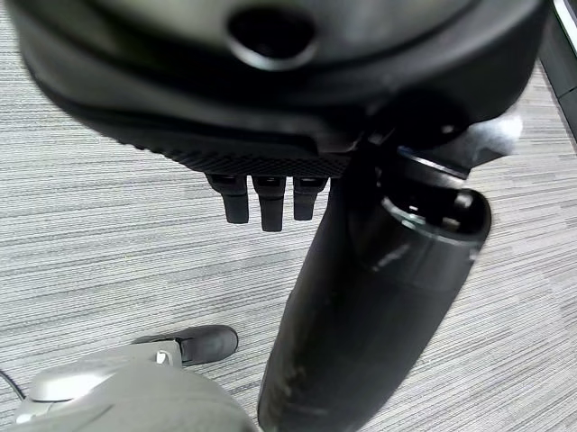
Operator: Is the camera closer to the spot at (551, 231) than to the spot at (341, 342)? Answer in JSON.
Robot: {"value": false}
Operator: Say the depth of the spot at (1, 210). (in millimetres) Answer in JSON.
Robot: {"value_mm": 499}
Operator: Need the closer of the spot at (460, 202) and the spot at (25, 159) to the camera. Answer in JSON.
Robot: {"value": "spot at (460, 202)"}
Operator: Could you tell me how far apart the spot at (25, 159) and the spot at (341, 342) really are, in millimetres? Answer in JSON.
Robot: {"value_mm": 721}
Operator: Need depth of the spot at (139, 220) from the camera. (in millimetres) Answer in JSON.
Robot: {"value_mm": 554}
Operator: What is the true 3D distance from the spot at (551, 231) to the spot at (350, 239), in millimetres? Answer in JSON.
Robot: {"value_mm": 1184}
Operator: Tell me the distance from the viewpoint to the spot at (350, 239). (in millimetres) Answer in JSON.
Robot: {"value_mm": 73}
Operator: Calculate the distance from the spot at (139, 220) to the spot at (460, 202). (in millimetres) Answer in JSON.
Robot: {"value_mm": 610}
